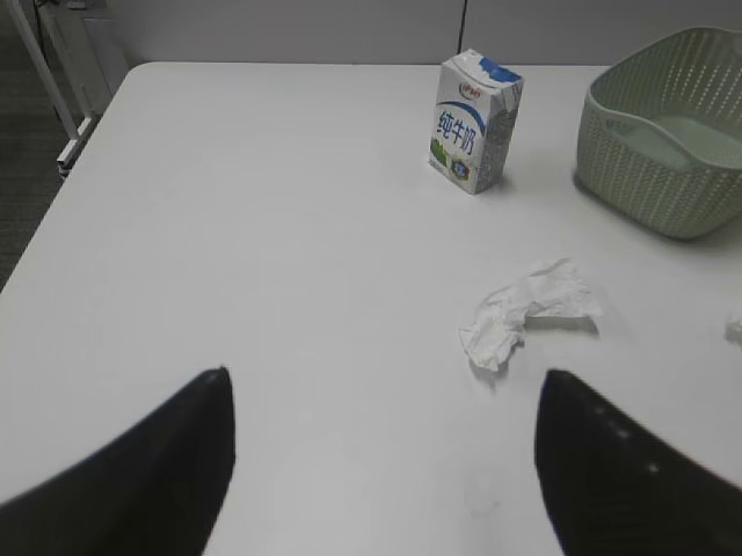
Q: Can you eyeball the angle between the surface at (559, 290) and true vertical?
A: 88°
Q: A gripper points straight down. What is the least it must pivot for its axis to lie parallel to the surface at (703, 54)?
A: 1°
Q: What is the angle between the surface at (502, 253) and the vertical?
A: 90°
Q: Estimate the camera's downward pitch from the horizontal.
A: 49°
